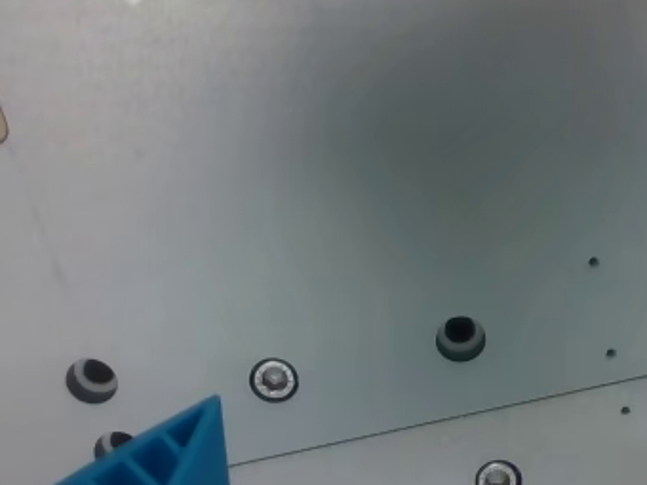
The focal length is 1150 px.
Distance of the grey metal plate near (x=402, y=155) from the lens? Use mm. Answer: About 399 mm from the camera.
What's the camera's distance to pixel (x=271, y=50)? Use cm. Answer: Around 39.1 cm.
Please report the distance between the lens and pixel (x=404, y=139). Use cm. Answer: Its depth is about 39.7 cm.
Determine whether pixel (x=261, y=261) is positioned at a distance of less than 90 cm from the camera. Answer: Yes.
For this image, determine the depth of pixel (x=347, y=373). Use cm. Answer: Pixel (x=347, y=373) sits about 42.7 cm away.
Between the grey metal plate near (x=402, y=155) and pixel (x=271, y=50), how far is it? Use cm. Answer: That's roughly 5.5 cm.
